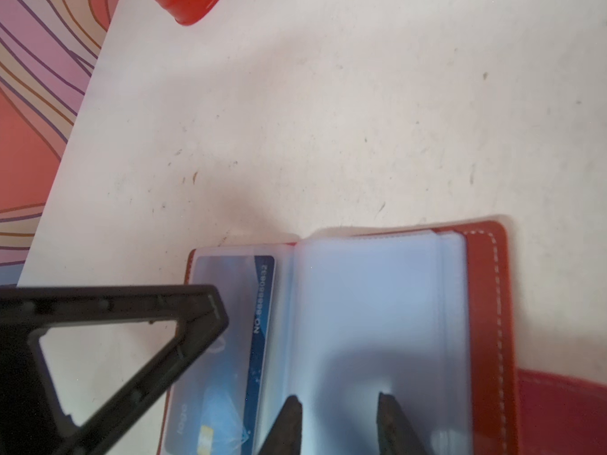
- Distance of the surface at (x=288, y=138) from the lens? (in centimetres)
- Roughly 16.5 cm
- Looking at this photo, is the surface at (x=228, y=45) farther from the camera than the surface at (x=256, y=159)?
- Yes
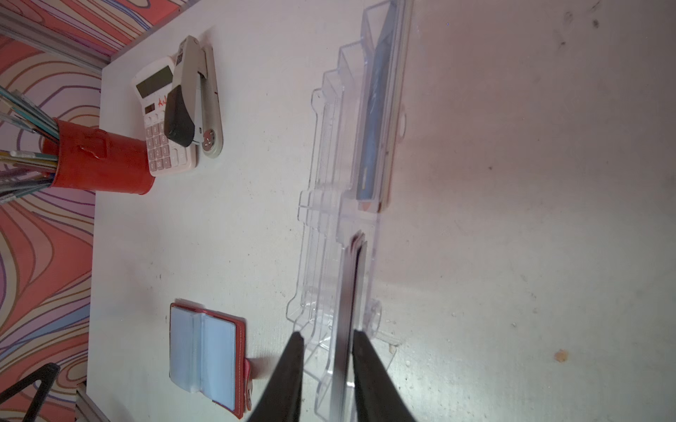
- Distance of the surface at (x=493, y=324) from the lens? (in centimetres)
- Roughly 16.8 cm
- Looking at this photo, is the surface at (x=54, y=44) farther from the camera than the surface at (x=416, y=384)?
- Yes
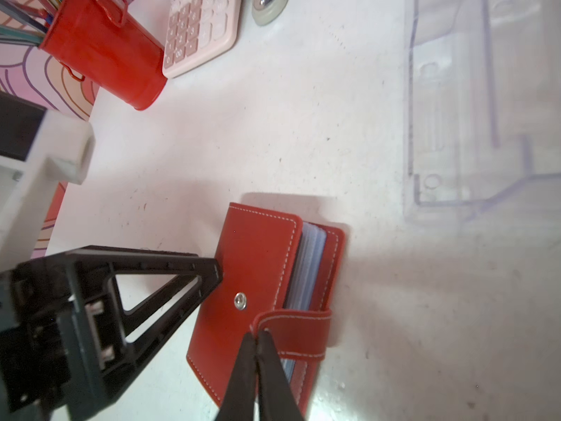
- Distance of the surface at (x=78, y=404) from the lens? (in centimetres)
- Roughly 9.1 cm
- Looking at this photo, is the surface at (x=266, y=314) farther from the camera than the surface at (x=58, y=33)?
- No
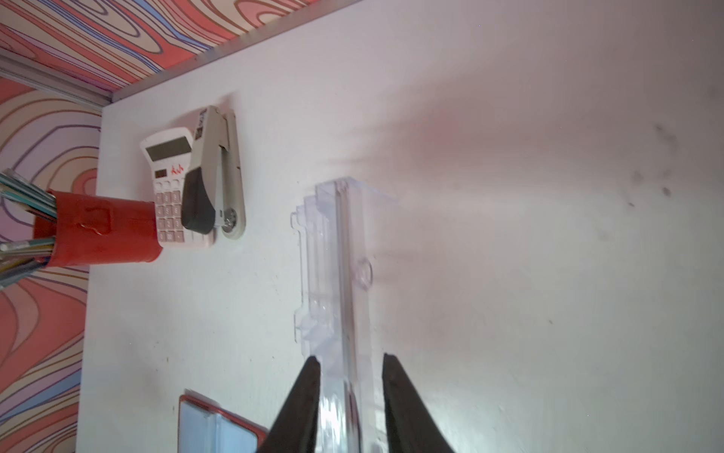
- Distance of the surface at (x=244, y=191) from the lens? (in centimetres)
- Roughly 32.0 cm
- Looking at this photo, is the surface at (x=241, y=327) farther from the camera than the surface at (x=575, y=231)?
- Yes
